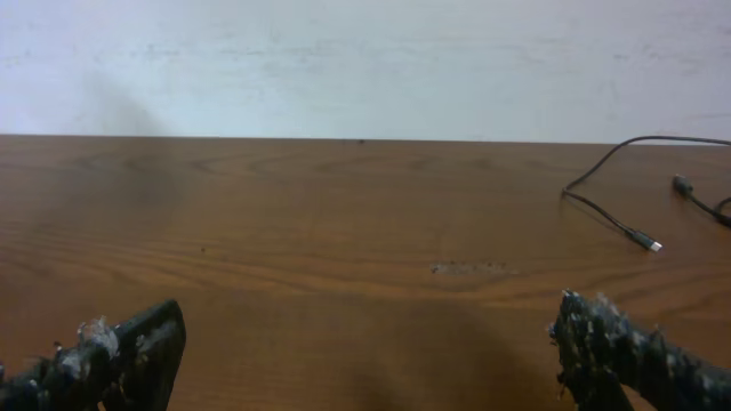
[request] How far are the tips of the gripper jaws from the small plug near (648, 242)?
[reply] 0.395 meters
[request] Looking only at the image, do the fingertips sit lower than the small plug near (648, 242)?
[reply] yes
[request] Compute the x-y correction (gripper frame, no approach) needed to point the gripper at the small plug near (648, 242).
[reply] right 0.284 meters, then down 0.117 meters
